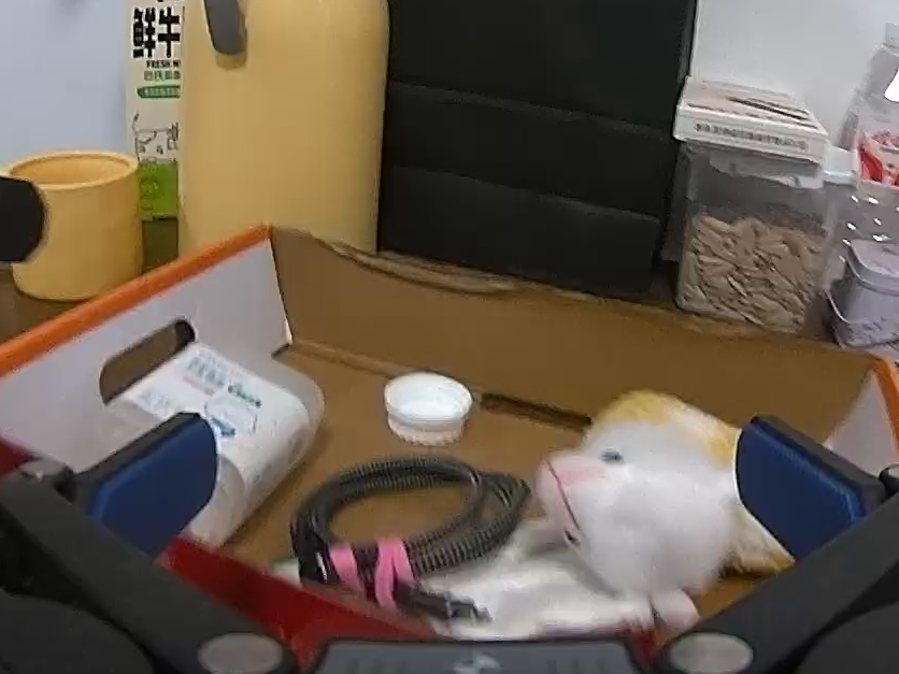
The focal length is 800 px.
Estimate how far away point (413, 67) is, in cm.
59.6
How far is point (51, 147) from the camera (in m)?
0.885
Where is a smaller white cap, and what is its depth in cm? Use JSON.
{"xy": [426, 404], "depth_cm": 37.4}
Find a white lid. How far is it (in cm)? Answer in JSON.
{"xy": [886, 269], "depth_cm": 49.8}
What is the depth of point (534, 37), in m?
0.554
